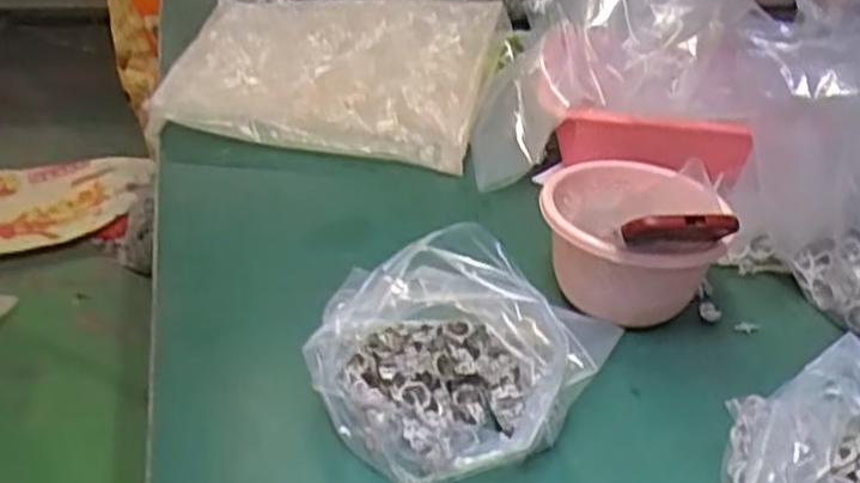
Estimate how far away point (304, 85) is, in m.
0.90
